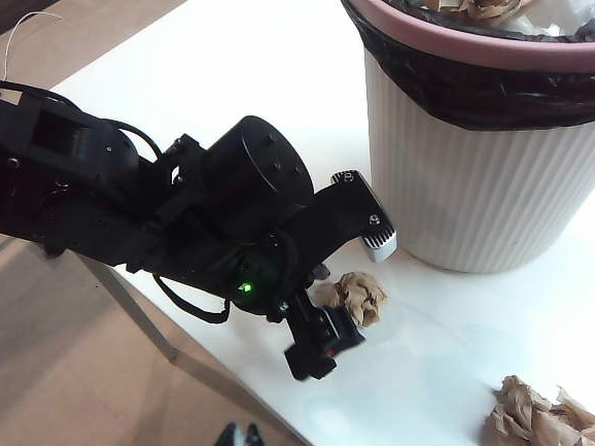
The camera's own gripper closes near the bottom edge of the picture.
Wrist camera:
| approach-axis distance from the fingertips to the trash can at (488,124) (inches) | 9 |
| the trash can at (488,124) horizontal offset from tool tip (inches; use signs: + is left) | -5 |
